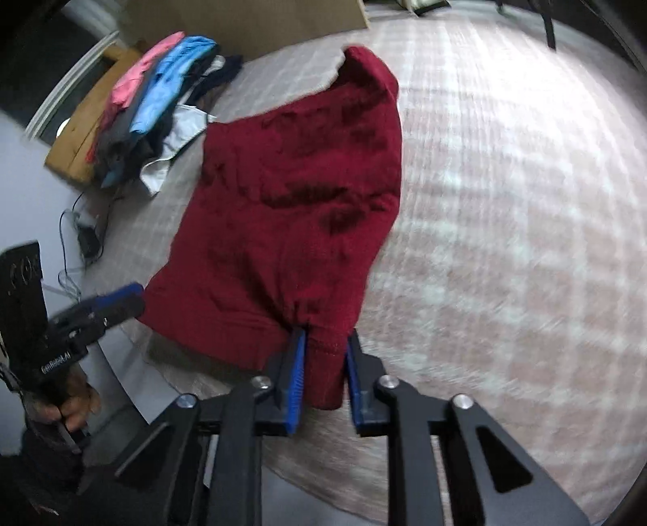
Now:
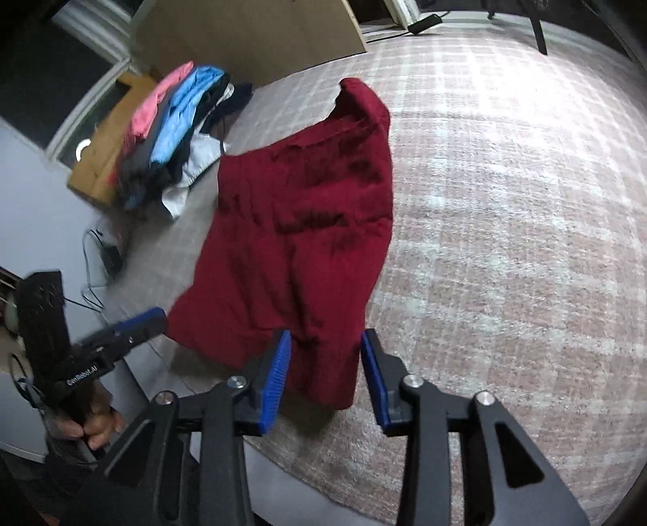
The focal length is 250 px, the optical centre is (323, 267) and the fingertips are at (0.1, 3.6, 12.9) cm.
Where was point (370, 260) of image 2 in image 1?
[374, 240]
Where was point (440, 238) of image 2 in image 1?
[458, 220]
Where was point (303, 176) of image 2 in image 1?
[298, 145]
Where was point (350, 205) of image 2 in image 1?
[353, 177]
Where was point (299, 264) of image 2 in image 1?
[291, 241]
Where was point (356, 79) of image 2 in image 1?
[362, 47]
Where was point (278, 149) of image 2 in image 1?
[270, 116]
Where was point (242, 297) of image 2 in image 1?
[223, 278]
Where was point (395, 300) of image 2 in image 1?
[410, 287]
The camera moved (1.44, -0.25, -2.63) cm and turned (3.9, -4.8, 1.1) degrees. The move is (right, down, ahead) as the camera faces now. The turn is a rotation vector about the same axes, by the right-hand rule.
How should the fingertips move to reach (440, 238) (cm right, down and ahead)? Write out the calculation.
Same point in image 1: (458, 220)
Lens distortion: too large to triangulate
Depth by eye ≈ 15.9 cm
Right of the camera ≈ 8.2 cm
Down from the camera ≈ -2.0 cm
From the fingertips = (right, down, depth) − fingertips = (8.2, -2.0, 15.9) − (0.1, 3.6, 12.9) = (8.1, -5.6, 3.0) cm
Between the fingers? no
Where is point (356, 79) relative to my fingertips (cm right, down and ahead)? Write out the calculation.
Same point in image 1: (362, 47)
Lens distortion: too large to triangulate
Depth by eye ≈ 18.3 cm
Right of the camera ≈ 3.1 cm
Down from the camera ≈ -17.4 cm
From the fingertips = (right, down, depth) − fingertips = (3.1, -17.4, 18.3) − (0.1, 3.6, 12.9) = (3.0, -21.0, 5.4) cm
Between the fingers? no
